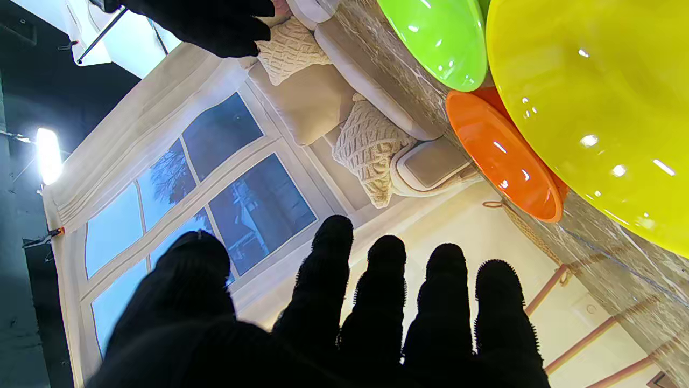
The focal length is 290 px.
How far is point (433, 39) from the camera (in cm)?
23.9
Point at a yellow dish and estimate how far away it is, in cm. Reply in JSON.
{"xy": [592, 118], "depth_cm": 15.6}
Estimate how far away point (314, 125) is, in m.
0.711
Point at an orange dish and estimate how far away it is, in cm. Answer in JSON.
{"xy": [506, 156], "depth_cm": 29.3}
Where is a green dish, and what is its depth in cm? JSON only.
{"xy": [436, 37], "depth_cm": 23.6}
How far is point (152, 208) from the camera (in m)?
0.771
